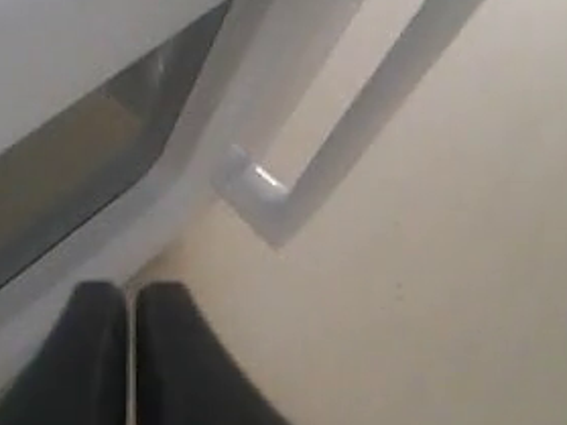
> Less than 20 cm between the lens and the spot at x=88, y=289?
Yes.
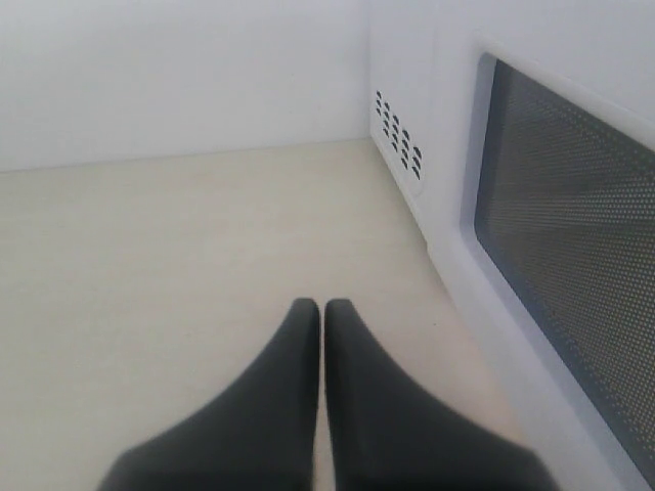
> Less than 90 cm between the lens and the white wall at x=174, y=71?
Yes.
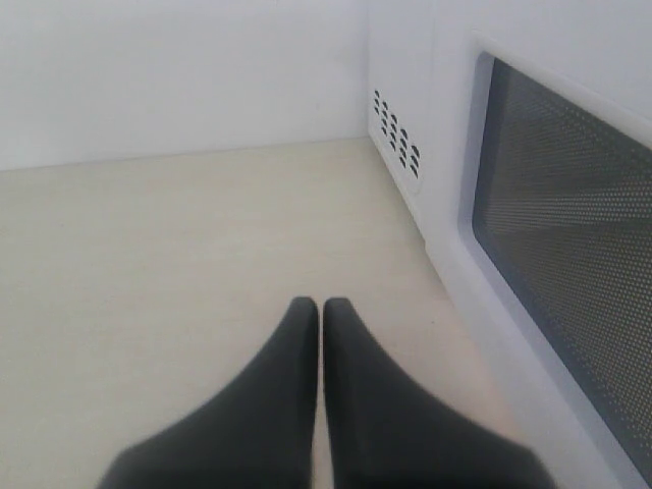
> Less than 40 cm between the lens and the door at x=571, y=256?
Yes.
